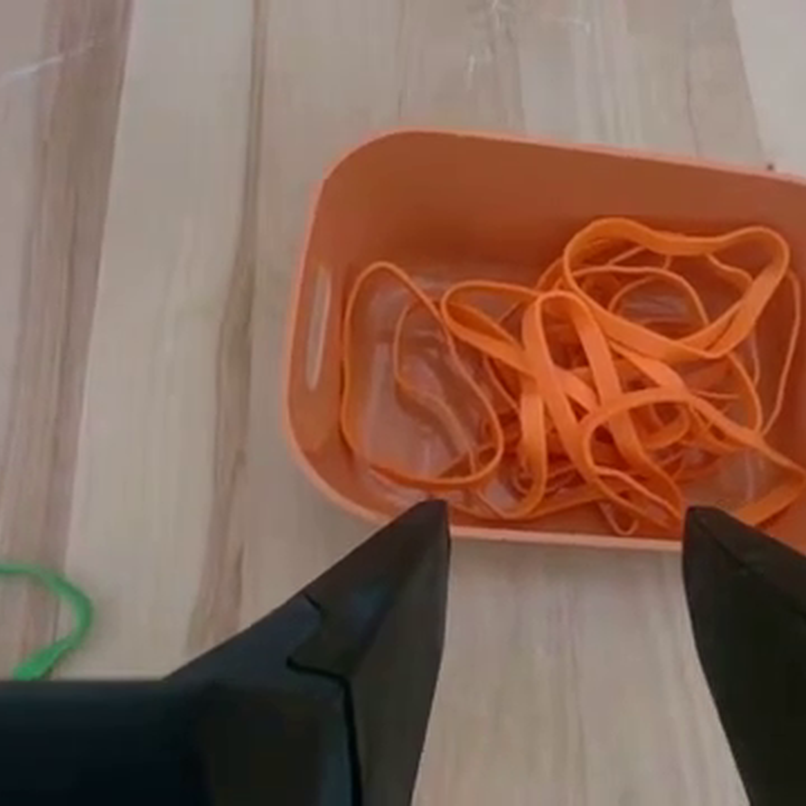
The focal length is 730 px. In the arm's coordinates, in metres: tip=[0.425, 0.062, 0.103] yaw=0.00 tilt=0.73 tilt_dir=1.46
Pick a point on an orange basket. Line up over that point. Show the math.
Orange basket: at (464, 204)
Going straight down, the gripper lands at: (504, 606)
Error right in the image ≈ -0.015 m
Error up in the image ≈ 0.108 m
Image right, in the arm's axes = (cos(yaw), sin(yaw)) = (cos(0.00), sin(0.00)) = (1.000, 0.000)
Image up, in the arm's axes = (-sin(yaw), cos(yaw)) = (0.000, 1.000)
Move = error right * image right + error up * image up = -0.015 * (1.000, 0.000) + 0.108 * (0.000, 1.000) = (-0.015, 0.108) m
New position = tip + move = (0.425, 0.062) + (-0.015, 0.108) = (0.410, 0.170) m
Length of the move = sqrt((-0.015)^2 + 0.108^2) = 0.109 m
Lined up already (within 0.02 m)? 0.109 >= 0.02, so no
